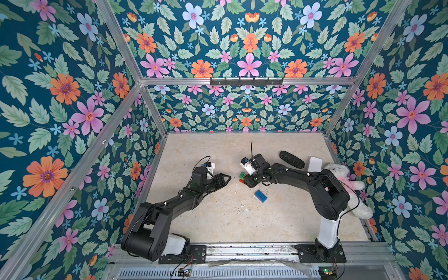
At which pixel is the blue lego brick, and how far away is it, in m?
(262, 197), 0.904 m
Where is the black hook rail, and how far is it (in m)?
(266, 82), 0.932 m
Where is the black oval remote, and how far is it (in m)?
(286, 156), 1.058 m
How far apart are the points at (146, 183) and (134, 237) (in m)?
0.66
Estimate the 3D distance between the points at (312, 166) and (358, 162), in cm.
25.5
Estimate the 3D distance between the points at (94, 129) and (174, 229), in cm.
55.5
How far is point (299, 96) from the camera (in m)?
1.04
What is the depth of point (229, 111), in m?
1.12
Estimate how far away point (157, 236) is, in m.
0.43
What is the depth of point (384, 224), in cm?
79.8
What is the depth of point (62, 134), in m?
0.56
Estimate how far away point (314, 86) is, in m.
0.99
